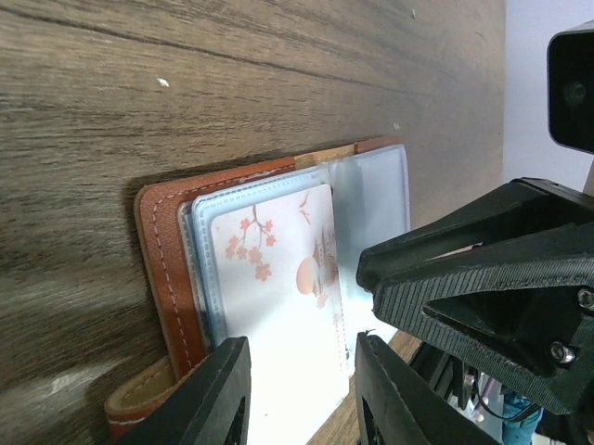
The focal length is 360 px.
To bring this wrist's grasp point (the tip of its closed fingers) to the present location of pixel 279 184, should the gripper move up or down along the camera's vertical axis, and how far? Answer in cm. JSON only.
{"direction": "up", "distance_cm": 4.7}

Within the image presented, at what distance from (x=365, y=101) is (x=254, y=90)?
3.14 inches

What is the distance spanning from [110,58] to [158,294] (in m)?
0.052

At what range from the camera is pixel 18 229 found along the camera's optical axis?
64 millimetres

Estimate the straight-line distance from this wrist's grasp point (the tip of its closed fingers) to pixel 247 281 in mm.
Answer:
25

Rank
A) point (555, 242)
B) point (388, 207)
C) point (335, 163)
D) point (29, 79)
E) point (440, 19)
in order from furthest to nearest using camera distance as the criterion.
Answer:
point (440, 19)
point (388, 207)
point (335, 163)
point (555, 242)
point (29, 79)

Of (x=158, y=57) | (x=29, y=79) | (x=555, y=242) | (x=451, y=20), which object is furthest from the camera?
(x=451, y=20)

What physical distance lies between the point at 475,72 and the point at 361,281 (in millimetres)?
352

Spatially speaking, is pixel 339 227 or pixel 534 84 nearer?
pixel 339 227

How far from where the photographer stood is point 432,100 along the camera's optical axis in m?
0.266

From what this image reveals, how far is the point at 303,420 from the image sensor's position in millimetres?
128

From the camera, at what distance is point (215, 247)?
0.301ft

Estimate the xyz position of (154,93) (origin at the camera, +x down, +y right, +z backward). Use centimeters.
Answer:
(-3.1, -3.4, -8.5)

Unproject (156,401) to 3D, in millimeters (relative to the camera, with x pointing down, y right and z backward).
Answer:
(37, -30, -75)

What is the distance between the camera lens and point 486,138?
18.15 inches

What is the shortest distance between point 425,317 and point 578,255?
0.048m

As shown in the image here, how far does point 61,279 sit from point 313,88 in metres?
0.106

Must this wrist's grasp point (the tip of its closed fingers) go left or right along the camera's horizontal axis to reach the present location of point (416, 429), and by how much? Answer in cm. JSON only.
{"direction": "right", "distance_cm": 1.7}

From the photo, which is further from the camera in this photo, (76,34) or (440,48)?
(440,48)

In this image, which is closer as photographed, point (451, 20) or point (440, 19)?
point (440, 19)

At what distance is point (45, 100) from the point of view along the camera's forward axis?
2.63 inches

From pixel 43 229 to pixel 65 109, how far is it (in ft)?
0.077

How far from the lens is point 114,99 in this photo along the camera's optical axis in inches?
3.04

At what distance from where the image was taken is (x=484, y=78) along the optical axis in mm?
429

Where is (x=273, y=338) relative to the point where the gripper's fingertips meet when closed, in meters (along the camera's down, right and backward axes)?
(0.000, -0.009, -0.017)

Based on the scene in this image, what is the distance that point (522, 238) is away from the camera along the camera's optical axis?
0.383 ft

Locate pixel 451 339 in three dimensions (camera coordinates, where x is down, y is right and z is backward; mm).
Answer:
(38, 51, -121)
